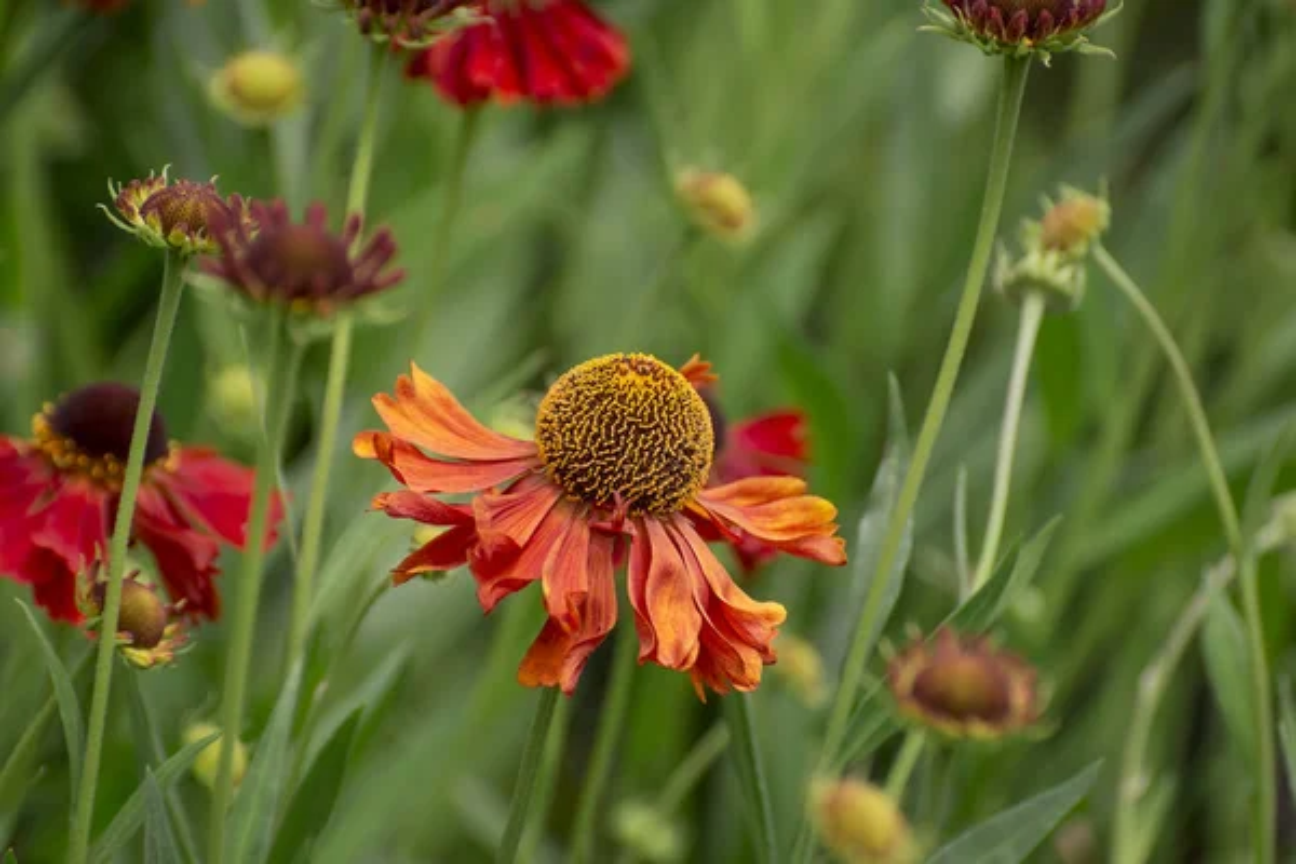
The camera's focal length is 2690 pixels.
Prompt: The cone-shaped flower center near (625,435) less wide than 0.009 m? Reply YES or NO.
Response: NO

Prompt: What's the overall length of the flower with yellow center near (597,510)? No need to be exact.
Response: ~0.06 m

Prompt: Tell me the distance from the viewpoint to the flower stem near (938,400). No need to be exact.
Response: ~0.31 m

Prompt: Find the real distance, not the image one, between the cone-shaped flower center near (625,435) and the flower stem near (938,400). No need to be exact.
Response: ~0.04 m

Prompt: Find the distance between the cone-shaped flower center near (625,435) and the camera. No need to be exact.
Response: ~0.31 m

